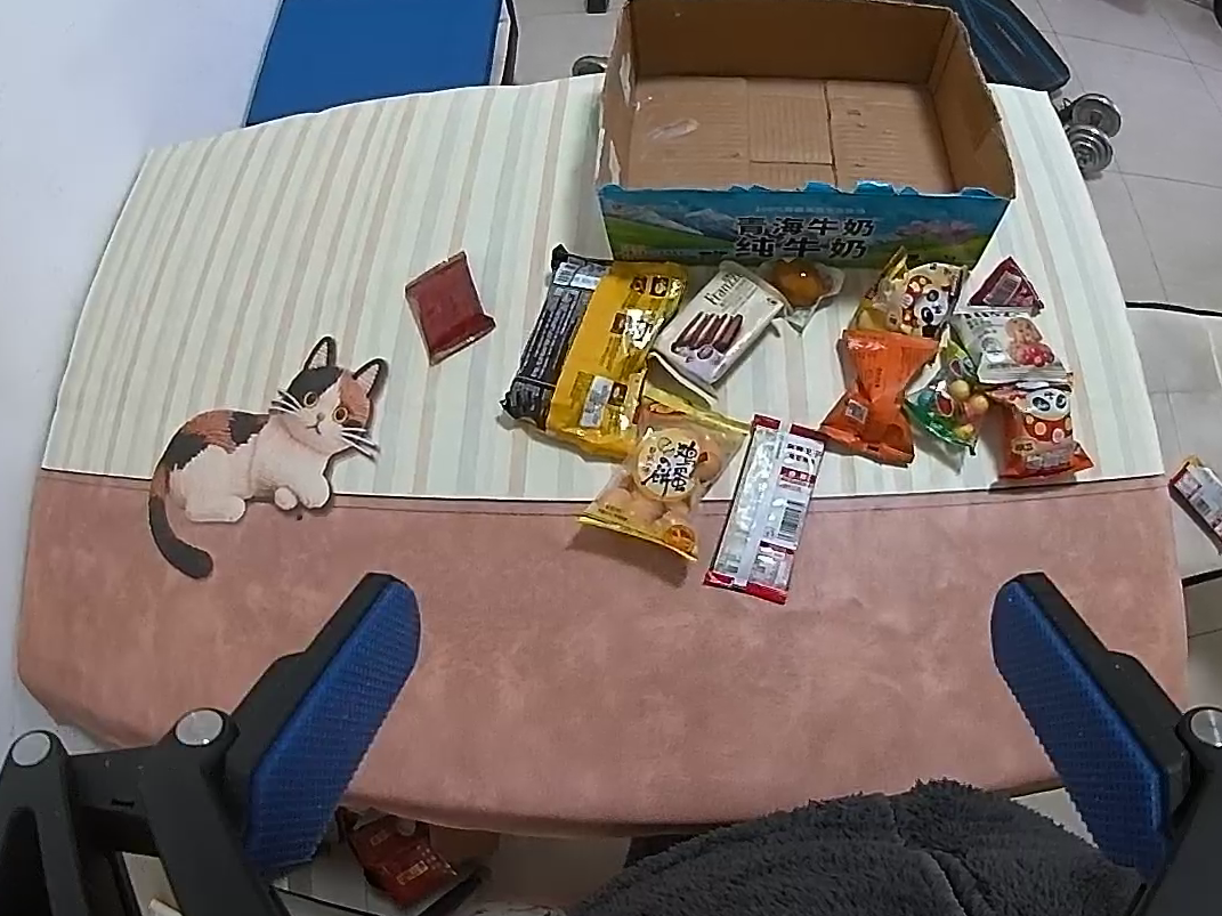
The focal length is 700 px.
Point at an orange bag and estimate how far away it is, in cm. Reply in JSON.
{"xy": [875, 387], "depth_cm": 52.6}
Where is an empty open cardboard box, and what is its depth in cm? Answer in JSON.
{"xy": [801, 136], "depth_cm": 66.7}
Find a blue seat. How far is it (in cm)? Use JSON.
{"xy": [379, 39], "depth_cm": 100.8}
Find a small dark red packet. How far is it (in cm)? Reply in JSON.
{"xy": [450, 321], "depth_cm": 58.9}
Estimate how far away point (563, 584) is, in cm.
50.4
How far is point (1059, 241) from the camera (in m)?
0.624
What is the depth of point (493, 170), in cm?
66.6
